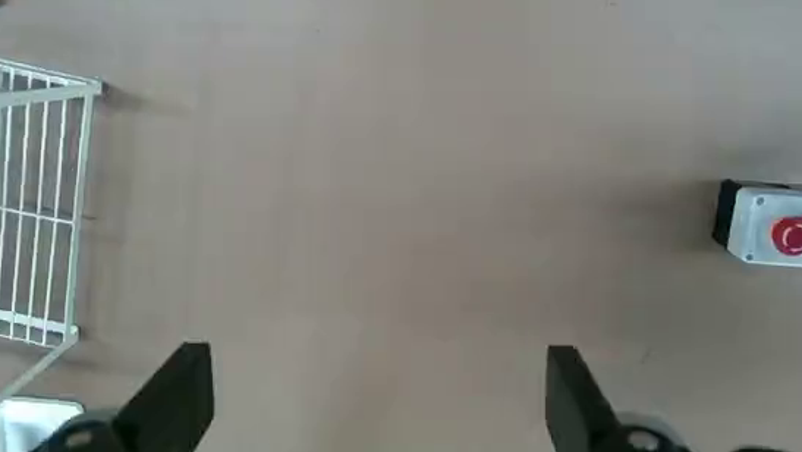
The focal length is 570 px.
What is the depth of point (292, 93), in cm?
61.1
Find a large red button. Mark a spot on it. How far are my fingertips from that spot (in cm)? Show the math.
Where the fingertips would meet: at (383, 354), depth ≈ 15.6 cm
Large red button: at (793, 234), depth ≈ 54.1 cm
Ahead = object depth - fingertip depth = 54.1 - 15.6 = 38.5 cm
Right of the fingertips ≈ 37.4 cm
Down from the fingertips ≈ 1.1 cm
Straight-line distance = √(ahead² + right² + down²) = √(38.5² + 37.4² + 1.1²) = 53.7 cm
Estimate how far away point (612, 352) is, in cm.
66.1
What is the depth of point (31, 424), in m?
0.697
